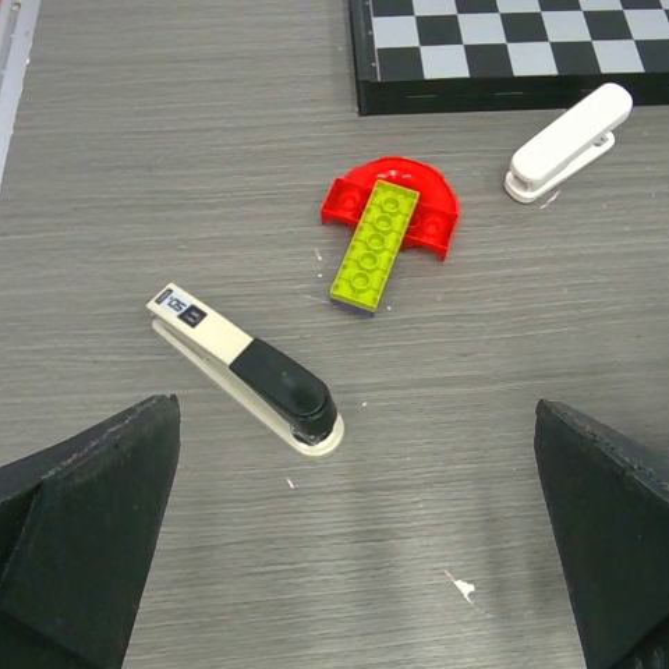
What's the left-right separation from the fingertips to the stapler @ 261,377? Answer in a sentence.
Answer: The lateral offset of the stapler @ 261,377 from the gripper fingertips is 57 millimetres left.
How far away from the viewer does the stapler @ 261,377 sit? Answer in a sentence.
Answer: The stapler @ 261,377 is at a depth of 344 millimetres.
